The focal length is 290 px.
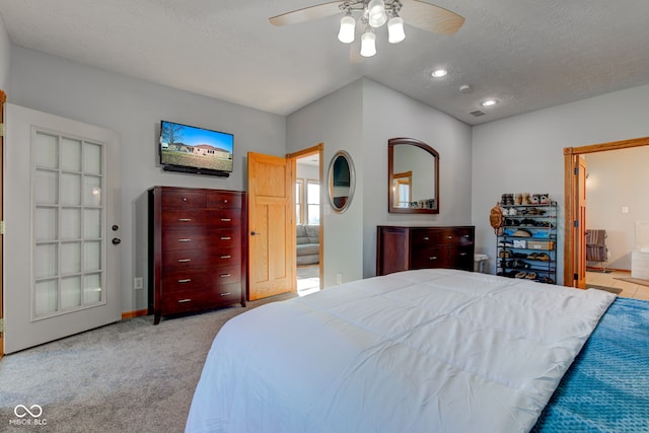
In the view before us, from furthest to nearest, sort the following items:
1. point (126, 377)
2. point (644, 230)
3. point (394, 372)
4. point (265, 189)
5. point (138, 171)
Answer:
point (644, 230) > point (265, 189) > point (138, 171) > point (126, 377) > point (394, 372)

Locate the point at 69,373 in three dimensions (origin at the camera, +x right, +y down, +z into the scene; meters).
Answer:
(-1.78, 1.10, 1.99)

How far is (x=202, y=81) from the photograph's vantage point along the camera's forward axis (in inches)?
129

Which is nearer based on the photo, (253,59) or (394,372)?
(394,372)

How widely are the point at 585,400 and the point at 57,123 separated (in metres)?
3.76

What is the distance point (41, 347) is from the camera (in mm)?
2389

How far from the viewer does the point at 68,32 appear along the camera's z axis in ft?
7.97

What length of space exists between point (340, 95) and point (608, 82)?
3.01 m

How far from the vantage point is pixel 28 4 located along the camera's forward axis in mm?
2111

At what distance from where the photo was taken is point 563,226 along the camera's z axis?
386cm

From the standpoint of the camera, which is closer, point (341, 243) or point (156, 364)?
point (156, 364)

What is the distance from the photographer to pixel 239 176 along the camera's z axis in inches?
157

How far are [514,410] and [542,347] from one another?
0.36 metres

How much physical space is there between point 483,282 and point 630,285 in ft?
16.2

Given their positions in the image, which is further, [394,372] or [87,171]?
[87,171]

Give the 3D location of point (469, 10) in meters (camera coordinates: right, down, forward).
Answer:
(1.09, -1.55, 2.14)

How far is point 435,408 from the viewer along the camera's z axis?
57 centimetres

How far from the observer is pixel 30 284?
2.40 m

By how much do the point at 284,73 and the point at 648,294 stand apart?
18.7ft

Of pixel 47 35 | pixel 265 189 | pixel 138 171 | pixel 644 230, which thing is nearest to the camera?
pixel 47 35

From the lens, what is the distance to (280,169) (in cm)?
414

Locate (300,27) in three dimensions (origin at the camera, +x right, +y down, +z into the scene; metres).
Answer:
(-0.20, -1.55, 2.35)

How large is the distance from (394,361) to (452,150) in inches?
168
